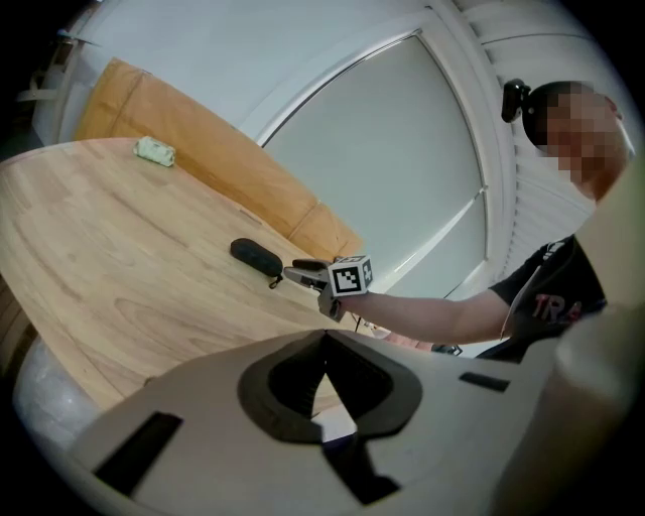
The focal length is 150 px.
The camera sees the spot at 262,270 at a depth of 0.415 metres.
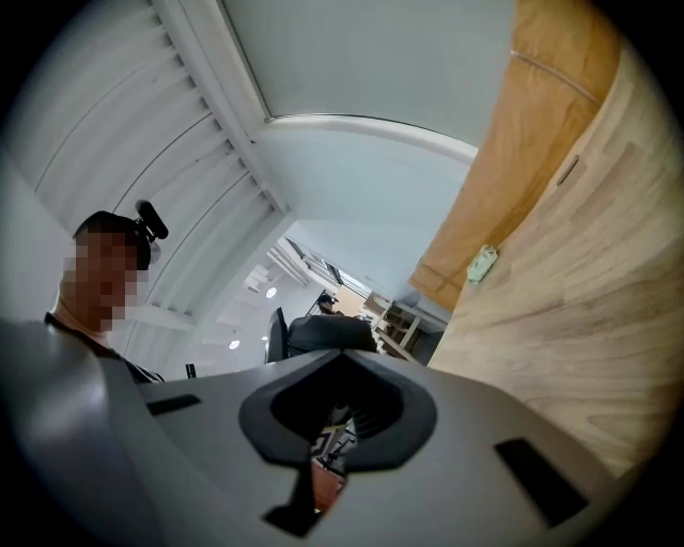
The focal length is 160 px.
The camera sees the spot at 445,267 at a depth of 0.956 metres.
